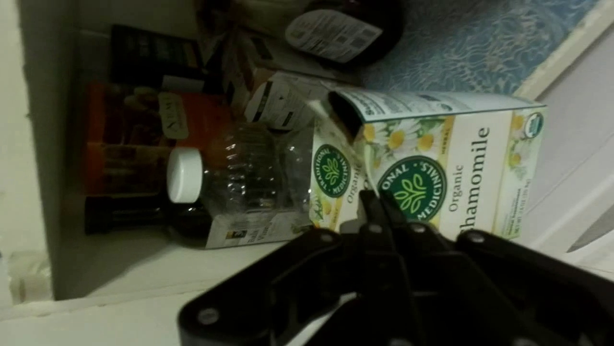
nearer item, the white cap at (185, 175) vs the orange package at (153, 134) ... white cap
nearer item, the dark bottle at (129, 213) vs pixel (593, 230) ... dark bottle at (129, 213)
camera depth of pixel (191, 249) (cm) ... 33
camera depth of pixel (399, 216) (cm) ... 14
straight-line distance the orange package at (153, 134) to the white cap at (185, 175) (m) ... 0.10
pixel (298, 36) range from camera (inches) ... 13
